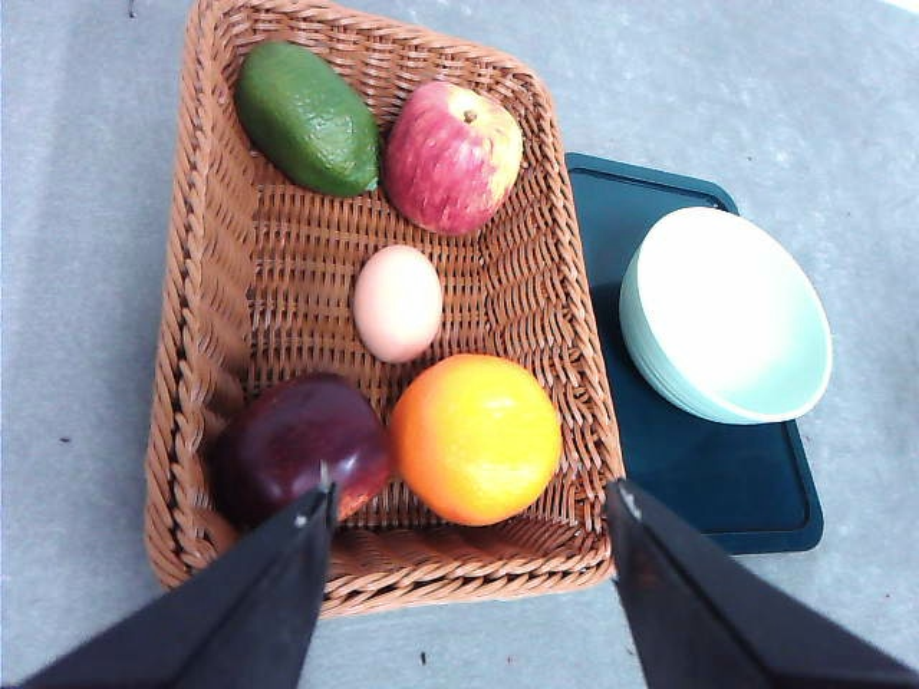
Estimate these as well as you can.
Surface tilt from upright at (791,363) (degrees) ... 27
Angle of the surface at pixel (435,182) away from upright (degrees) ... 18
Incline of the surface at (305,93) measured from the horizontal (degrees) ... 18
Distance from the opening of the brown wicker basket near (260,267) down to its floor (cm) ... 6
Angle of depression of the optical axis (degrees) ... 58
